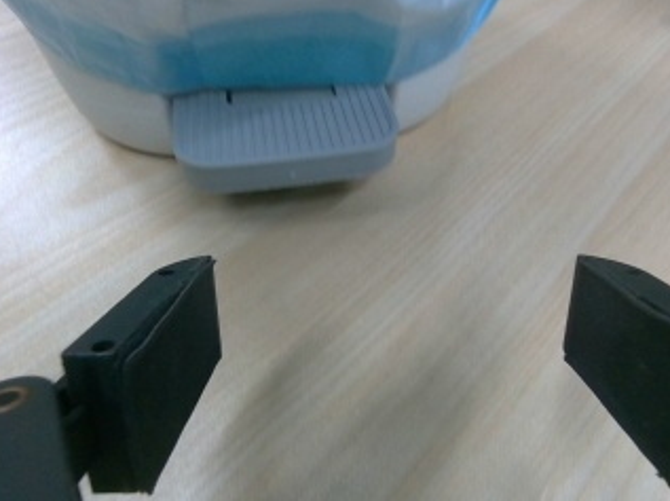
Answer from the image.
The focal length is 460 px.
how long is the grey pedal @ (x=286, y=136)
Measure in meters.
0.067 m, roughly.
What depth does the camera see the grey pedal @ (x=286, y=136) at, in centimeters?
13.9 cm, roughly.
